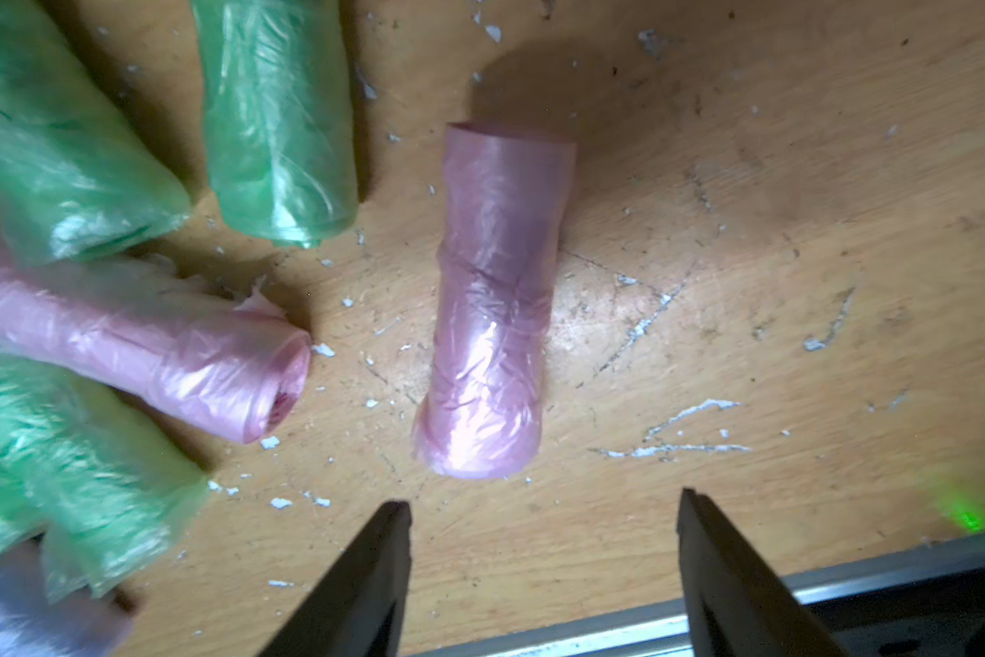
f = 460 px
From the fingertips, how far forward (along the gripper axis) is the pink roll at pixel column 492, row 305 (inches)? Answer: Close to 1.9 inches.
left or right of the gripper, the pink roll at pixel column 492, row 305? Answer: My answer: left.
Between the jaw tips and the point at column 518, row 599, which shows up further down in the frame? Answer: In the frame, the point at column 518, row 599 appears further down.
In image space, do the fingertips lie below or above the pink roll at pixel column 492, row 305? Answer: The fingertips appear below the pink roll at pixel column 492, row 305 in the picture.
